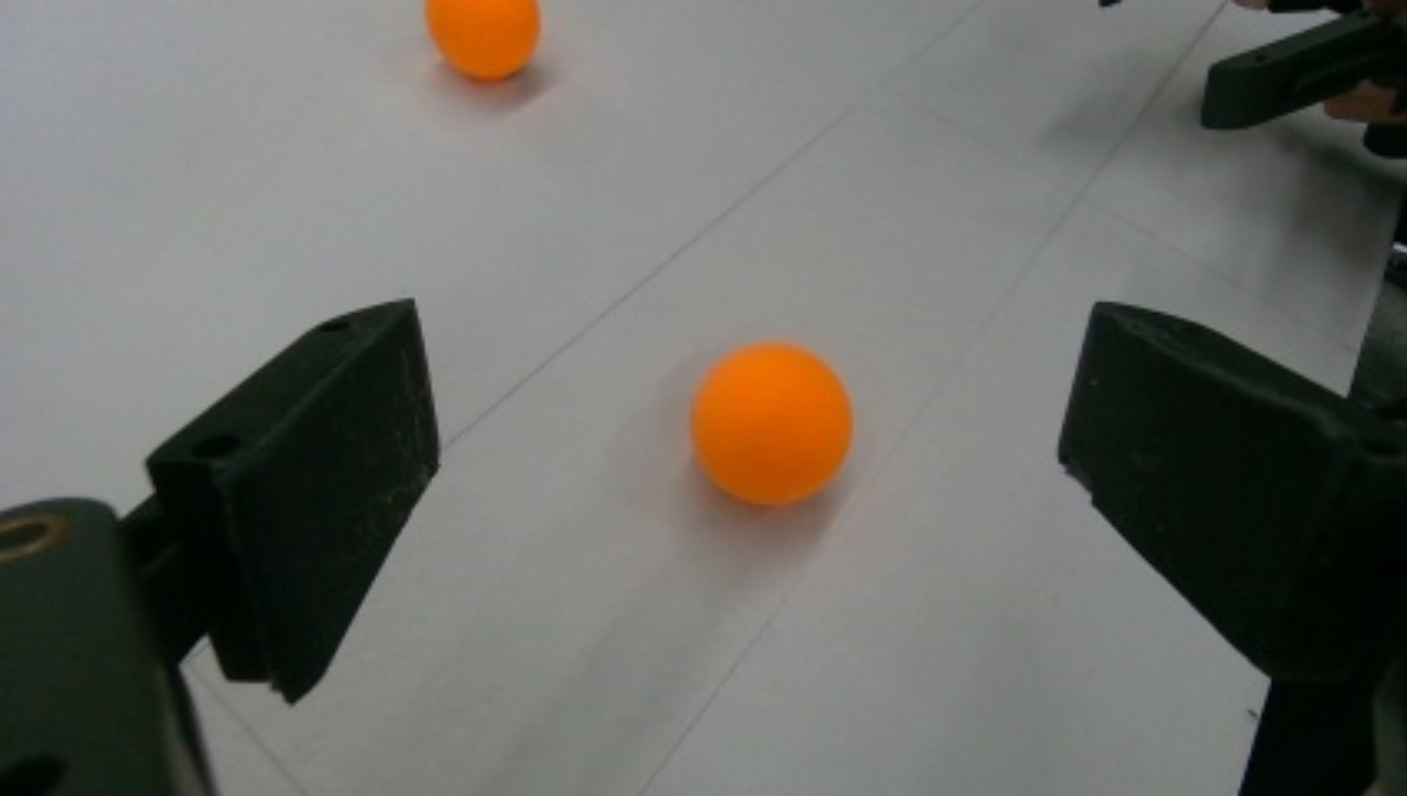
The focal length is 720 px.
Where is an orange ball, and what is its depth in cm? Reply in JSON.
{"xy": [768, 422], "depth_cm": 16.4}
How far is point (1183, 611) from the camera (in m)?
0.191
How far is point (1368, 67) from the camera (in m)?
0.212
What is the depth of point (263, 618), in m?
0.065
